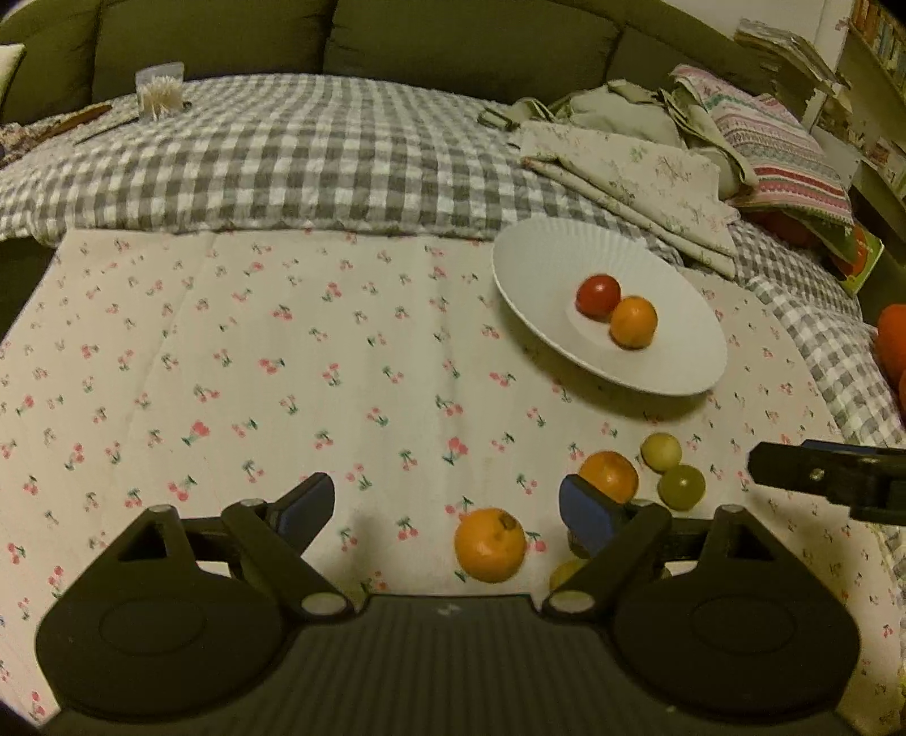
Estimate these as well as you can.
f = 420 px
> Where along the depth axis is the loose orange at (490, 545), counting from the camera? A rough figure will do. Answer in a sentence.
The camera sees the loose orange at (490, 545) at a depth of 18 centimeters.
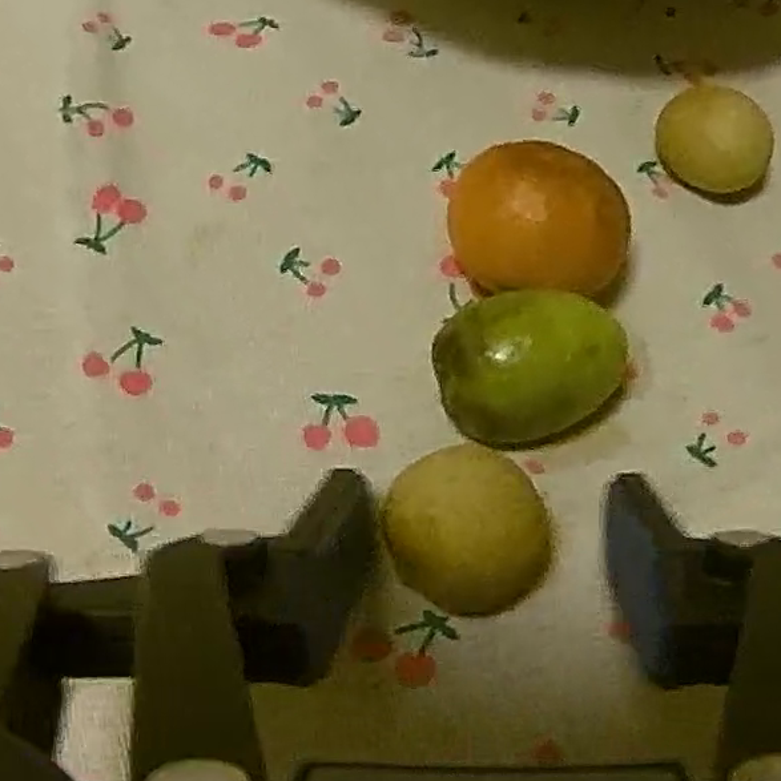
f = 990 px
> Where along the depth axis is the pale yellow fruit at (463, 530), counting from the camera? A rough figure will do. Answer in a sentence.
The camera sees the pale yellow fruit at (463, 530) at a depth of 15 centimeters.
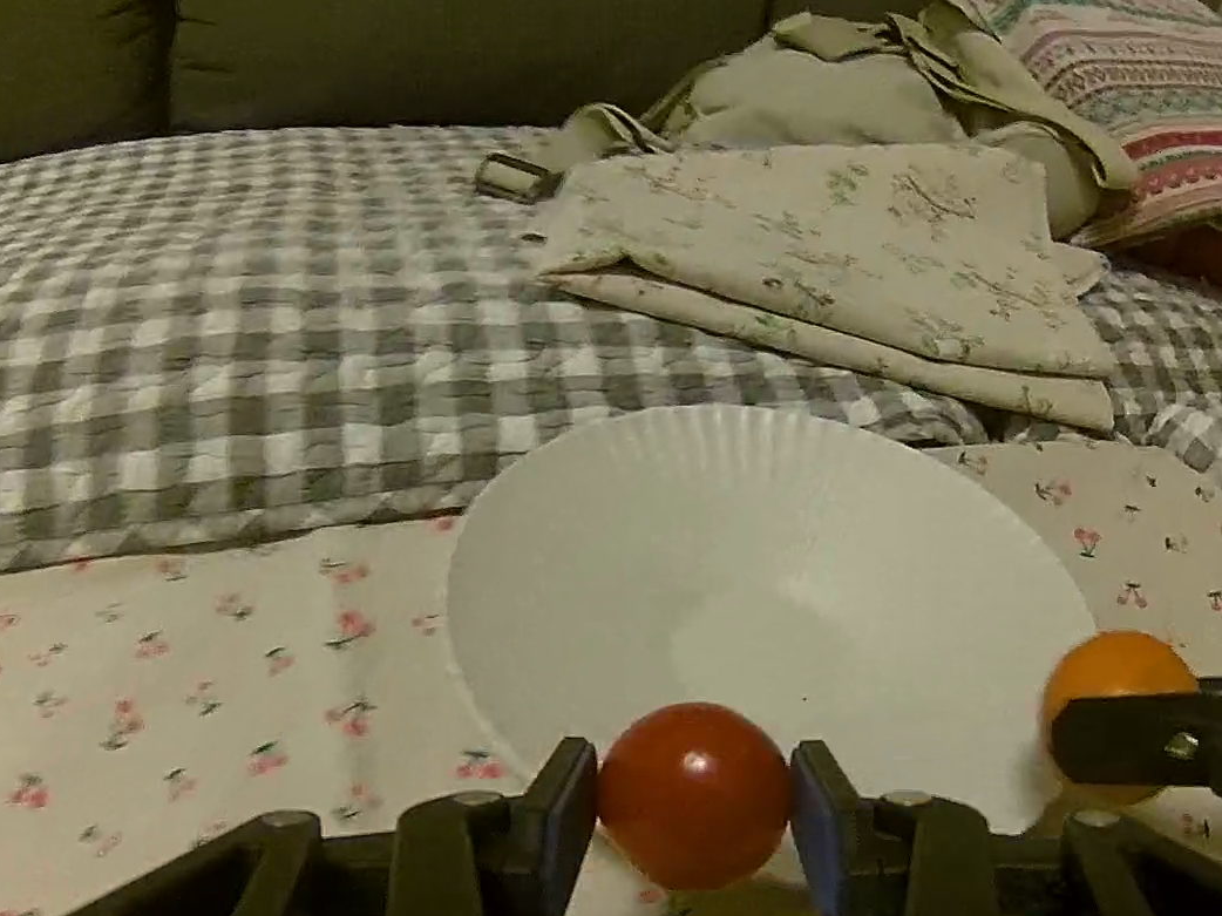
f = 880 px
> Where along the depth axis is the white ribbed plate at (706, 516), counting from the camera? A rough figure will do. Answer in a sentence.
The camera sees the white ribbed plate at (706, 516) at a depth of 33 centimeters.
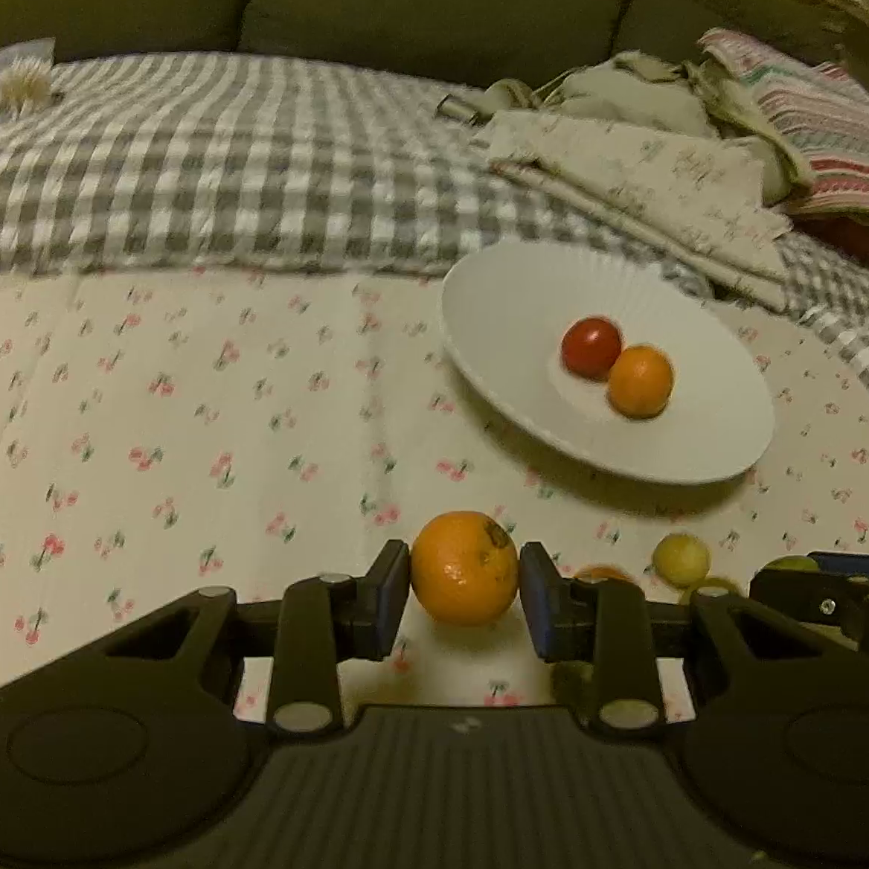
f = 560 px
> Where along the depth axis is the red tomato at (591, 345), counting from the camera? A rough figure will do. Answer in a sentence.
The camera sees the red tomato at (591, 345) at a depth of 32 centimeters.
